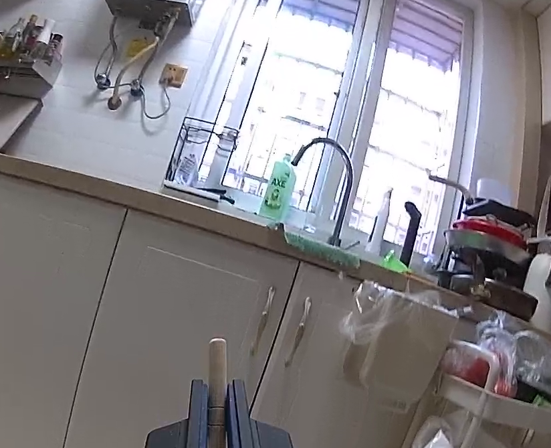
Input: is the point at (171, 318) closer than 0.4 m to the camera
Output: No
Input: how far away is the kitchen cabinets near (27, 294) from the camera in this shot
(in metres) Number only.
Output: 0.790
